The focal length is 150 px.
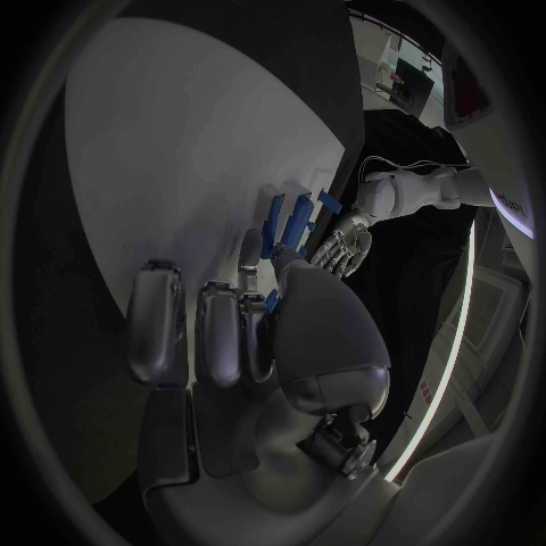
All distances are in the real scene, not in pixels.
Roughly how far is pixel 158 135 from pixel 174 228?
3.8 centimetres

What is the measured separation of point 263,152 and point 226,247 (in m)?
0.064

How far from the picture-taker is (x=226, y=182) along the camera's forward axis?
85 millimetres

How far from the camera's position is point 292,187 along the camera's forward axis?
6.21 inches

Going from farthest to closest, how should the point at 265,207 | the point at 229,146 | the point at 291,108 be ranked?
the point at 265,207
the point at 291,108
the point at 229,146

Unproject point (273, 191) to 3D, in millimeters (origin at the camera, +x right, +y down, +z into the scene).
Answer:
(4, -59, 134)

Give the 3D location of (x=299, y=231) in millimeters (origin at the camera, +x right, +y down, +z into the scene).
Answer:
(32, -34, 156)

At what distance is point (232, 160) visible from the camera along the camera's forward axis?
7.9 cm

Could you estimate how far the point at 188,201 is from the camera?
0.070m

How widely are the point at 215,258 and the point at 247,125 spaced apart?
3.04 inches

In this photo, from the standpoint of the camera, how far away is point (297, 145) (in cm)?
12.5

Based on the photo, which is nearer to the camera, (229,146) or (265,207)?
(229,146)

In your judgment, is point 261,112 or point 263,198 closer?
point 261,112

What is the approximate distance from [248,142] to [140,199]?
0.066m

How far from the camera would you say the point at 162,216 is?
61 millimetres

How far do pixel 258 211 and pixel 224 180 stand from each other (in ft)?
0.169

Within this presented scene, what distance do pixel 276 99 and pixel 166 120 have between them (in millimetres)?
73

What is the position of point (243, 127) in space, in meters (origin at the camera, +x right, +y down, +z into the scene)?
(-0.014, -0.066, 0.072)

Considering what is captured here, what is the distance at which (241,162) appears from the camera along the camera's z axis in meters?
0.085

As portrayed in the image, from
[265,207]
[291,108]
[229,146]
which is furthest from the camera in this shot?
[265,207]

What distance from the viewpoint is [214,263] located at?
115mm

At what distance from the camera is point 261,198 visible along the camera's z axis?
0.124 meters

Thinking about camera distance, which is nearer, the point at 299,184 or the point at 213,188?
the point at 213,188
